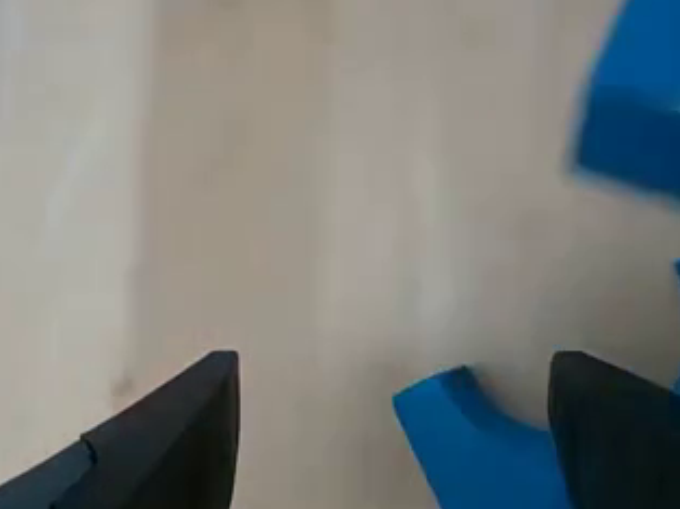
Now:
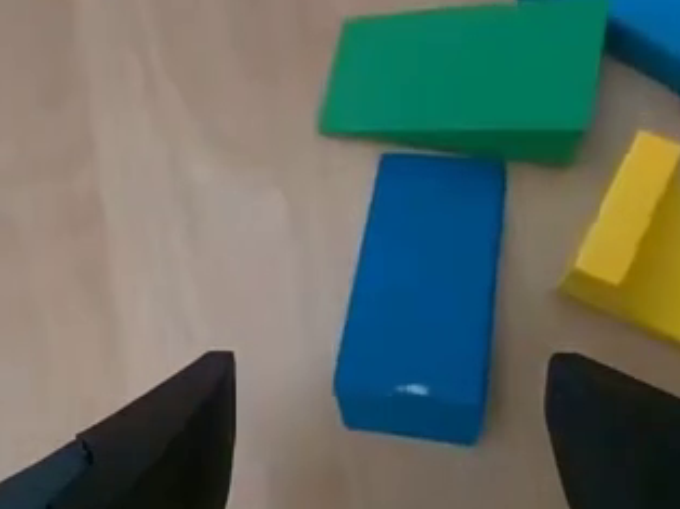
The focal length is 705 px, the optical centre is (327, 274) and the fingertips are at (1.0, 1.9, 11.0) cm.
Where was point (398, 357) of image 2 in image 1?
out of view
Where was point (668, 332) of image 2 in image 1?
out of view
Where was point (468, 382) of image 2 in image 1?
out of view
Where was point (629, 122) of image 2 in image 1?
out of view
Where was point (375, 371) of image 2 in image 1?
[647, 78]
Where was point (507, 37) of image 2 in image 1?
out of view
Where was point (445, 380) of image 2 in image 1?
out of view
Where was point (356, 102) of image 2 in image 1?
out of view
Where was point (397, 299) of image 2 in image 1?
out of view
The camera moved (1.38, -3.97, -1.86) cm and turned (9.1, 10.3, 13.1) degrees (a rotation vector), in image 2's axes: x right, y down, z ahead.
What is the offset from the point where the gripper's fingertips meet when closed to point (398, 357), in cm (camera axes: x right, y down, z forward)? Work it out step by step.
In image 1: out of view, so can't triangulate
Depth ≈ 13.9 cm
Right of the camera = (x - centre x) × depth / focal length = (398 - 327) × 13.9 / 705 = 1.4 cm
Down from the camera = (y - centre y) × depth / focal length = (357 - 274) × 13.9 / 705 = 1.6 cm
From the fingertips = (right, down, depth) - fingertips = (1.4, 1.6, 13.9) - (1.0, 1.9, 11.0) = (0.4, -0.3, 2.9) cm
Between the fingers? no
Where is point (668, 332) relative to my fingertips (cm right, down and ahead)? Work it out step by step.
In image 1: out of view, so can't triangulate
Depth ≈ 14.3 cm
Right of the camera = (x - centre x) × depth / focal length = (668 - 327) × 14.3 / 705 = 6.9 cm
Down from the camera = (y - centre y) × depth / focal length = (332 - 274) × 14.3 / 705 = 1.2 cm
From the fingertips = (right, down, depth) - fingertips = (6.9, 1.2, 14.3) - (1.0, 1.9, 11.0) = (5.9, -0.7, 3.3) cm
Between the fingers? no
